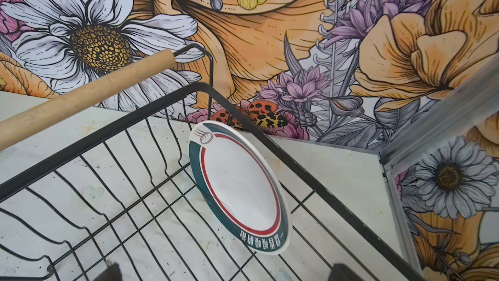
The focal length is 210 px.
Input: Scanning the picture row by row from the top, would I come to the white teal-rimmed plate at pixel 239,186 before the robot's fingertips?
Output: Yes.
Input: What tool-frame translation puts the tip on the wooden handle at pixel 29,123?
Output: Left by 16.7 centimeters; up by 2.9 centimeters; forward by 11.5 centimeters.
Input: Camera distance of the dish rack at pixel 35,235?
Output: 31.8 centimeters.
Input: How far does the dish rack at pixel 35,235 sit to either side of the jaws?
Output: Left by 28.4 centimeters.
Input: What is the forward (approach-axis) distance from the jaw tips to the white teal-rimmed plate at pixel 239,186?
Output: 17.5 centimeters.
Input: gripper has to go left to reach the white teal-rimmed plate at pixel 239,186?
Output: No.
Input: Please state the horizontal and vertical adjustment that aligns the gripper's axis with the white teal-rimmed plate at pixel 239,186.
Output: Right by 2.1 centimeters; down by 7.6 centimeters.
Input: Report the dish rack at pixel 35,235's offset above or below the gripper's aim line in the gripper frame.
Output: Down by 15.5 centimeters.
